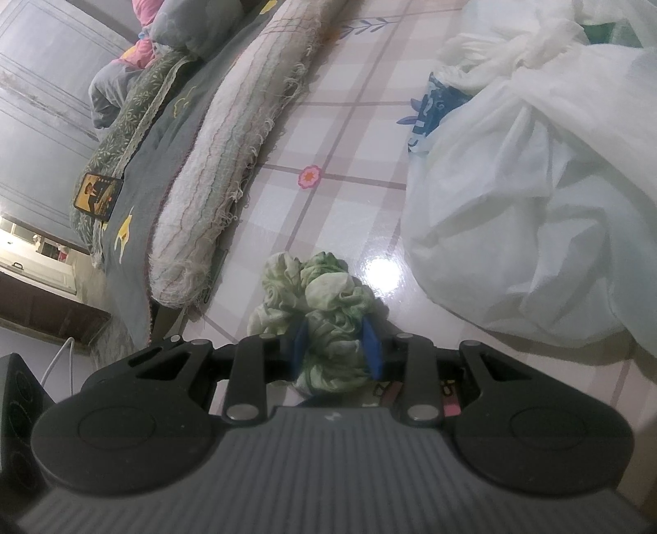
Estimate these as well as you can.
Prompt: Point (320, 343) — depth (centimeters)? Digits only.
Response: 13.4

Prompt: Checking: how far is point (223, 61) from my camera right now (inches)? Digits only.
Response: 14.2

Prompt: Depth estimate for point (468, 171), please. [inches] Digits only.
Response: 3.7

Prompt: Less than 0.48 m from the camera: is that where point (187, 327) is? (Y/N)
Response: Y

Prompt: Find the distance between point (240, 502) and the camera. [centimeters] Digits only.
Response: 3.4

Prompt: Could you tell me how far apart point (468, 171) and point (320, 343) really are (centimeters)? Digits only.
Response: 9.4

